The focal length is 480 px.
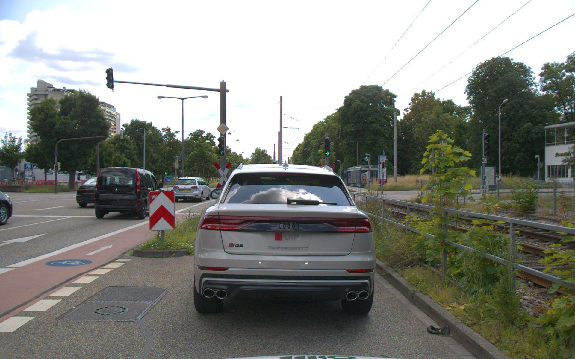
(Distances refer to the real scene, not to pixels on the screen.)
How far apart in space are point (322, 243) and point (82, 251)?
6.96 metres

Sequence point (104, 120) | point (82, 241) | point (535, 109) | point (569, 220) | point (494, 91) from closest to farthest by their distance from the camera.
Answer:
point (569, 220) < point (82, 241) < point (104, 120) < point (535, 109) < point (494, 91)

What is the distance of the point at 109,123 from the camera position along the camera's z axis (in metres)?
62.5

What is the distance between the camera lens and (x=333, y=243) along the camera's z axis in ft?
15.4

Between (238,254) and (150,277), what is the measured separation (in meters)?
3.19

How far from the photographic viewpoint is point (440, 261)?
7608mm

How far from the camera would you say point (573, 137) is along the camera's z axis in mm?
23958

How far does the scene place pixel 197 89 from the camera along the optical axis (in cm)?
2225

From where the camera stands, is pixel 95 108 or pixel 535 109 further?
pixel 535 109

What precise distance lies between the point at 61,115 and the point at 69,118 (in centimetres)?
217

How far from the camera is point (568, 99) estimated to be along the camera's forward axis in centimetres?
7100

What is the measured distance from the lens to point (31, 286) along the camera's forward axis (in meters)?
6.60

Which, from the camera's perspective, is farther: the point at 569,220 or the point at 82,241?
the point at 82,241

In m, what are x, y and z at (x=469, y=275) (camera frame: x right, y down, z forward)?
(2.19, 1.16, 5.95)

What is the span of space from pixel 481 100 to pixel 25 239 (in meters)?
69.4

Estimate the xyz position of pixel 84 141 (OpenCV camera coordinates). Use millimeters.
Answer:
(-25406, -4174, 59290)

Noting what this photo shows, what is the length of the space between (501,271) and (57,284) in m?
5.74

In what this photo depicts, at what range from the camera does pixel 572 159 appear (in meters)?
25.2

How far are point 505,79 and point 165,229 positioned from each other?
6826 cm

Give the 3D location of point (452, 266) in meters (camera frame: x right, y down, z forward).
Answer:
(2.28, 1.22, 6.86)

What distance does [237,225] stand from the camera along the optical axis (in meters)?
4.75

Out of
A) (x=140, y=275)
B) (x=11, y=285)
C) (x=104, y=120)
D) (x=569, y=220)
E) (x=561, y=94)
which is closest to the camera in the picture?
(x=569, y=220)
